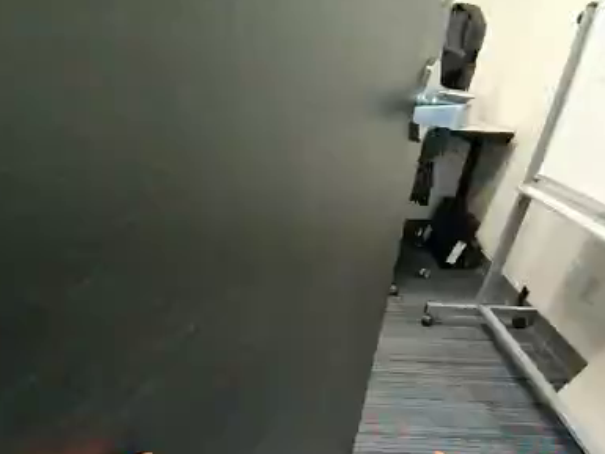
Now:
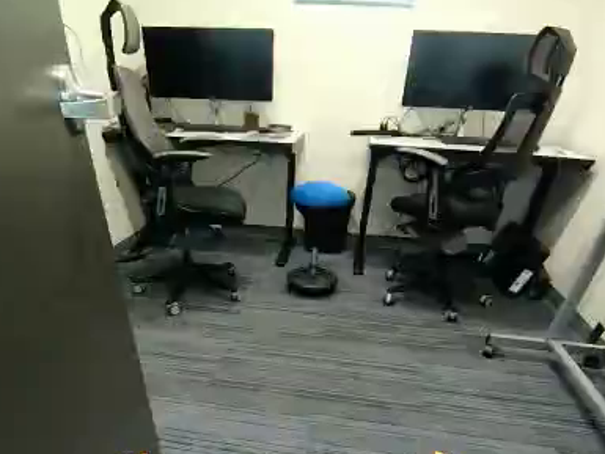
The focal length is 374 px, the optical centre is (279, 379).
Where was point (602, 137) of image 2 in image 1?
[517, 110]
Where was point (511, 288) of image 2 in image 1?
[448, 259]
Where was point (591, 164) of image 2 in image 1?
[512, 136]
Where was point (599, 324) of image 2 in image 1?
[524, 287]
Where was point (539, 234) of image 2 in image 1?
[470, 206]
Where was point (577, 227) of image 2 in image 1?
[501, 197]
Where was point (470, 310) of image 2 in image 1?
[410, 283]
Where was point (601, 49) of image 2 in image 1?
[514, 24]
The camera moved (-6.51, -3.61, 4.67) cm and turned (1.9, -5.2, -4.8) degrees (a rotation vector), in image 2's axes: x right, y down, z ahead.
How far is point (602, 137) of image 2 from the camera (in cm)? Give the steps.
In image 1: (517, 110)
Lens distortion: too large to triangulate
Depth by eye ≈ 203.1 cm
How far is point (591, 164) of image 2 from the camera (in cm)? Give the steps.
In image 1: (512, 136)
Lens distortion: too large to triangulate
Depth by eye ≈ 207.6 cm
